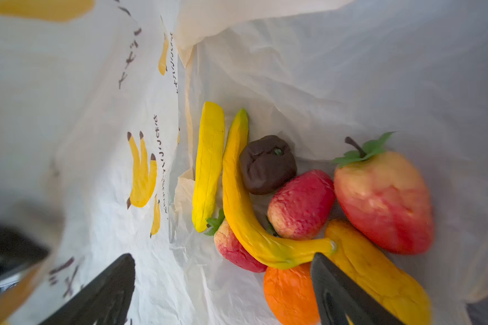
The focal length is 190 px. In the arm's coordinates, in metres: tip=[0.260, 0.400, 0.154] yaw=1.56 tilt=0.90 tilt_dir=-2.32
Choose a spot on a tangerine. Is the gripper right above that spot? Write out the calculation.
Tangerine: at (289, 293)
Spot straight below the gripper: (300, 232)
Error right in the image ≈ -0.013 m
Error up in the image ≈ -0.054 m
Image right, in the arm's axes = (cos(yaw), sin(yaw)) = (cos(1.56), sin(1.56)) = (0.011, 1.000)
Image up, in the arm's axes = (-sin(yaw), cos(yaw)) = (-1.000, 0.011)
Move = error right * image right + error up * image up = -0.013 * (0.011, 1.000) + (-0.054) * (-1.000, 0.011) = (0.054, -0.014) m
Target = tip + move = (0.260, 0.400) + (0.054, -0.014) = (0.314, 0.386) m
Length of the move = sqrt(0.054^2 + (-0.014)^2) = 0.056 m
Lined up (within 0.02 m)? 0.056 >= 0.02, so no
